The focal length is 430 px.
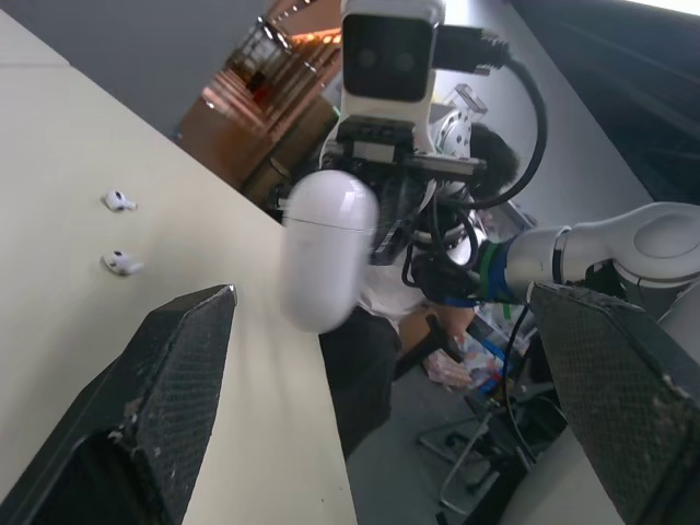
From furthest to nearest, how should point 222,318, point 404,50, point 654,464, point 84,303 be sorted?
point 84,303
point 404,50
point 222,318
point 654,464

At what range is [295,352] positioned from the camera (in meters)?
0.40

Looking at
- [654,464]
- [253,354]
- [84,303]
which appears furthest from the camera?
[253,354]

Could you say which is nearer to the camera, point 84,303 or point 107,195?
point 84,303

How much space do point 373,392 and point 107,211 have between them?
2.283ft

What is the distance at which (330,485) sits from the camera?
29.7cm

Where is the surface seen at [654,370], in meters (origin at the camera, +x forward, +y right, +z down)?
(0.062, 0.044, 0.016)

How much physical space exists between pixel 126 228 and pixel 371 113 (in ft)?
0.79

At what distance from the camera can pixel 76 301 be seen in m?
0.25

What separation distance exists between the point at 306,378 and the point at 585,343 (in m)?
0.33

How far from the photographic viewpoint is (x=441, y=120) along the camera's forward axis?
11.80 inches

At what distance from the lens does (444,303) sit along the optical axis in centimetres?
39.1

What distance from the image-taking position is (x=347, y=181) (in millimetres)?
168

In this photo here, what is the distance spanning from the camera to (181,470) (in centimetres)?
6.9

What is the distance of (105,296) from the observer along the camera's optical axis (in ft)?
0.89

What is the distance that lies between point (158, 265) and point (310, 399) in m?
0.17

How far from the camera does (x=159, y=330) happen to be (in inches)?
2.84

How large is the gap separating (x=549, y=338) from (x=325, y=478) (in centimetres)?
25.1

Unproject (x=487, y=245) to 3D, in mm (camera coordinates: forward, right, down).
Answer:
(373, 118, -13)

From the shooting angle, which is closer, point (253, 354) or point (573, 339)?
point (573, 339)

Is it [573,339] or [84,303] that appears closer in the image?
[573,339]

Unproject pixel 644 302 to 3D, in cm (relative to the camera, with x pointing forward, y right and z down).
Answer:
(28.8, 19.8, 2.9)

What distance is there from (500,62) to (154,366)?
0.660 feet
